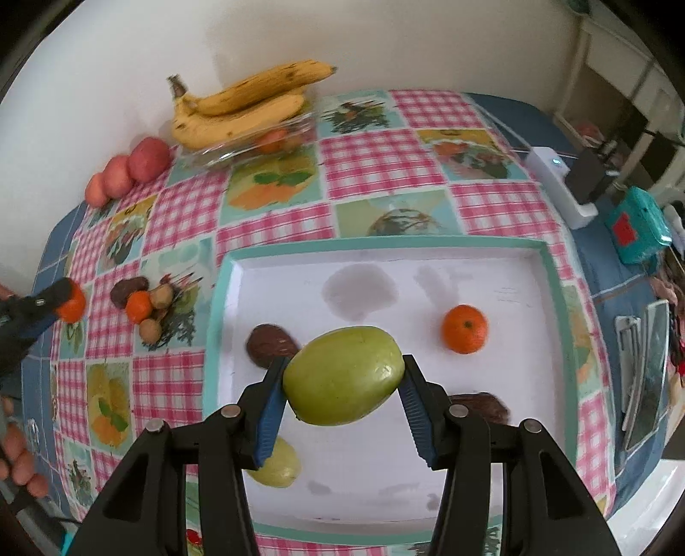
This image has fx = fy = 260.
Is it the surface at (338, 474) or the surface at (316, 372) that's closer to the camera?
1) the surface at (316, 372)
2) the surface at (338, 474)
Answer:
1
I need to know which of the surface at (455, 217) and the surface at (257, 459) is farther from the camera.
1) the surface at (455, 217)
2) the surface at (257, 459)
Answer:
1
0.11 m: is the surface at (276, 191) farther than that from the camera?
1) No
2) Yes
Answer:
2
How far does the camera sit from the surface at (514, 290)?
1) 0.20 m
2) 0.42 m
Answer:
1
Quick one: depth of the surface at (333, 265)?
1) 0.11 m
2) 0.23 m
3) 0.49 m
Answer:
2
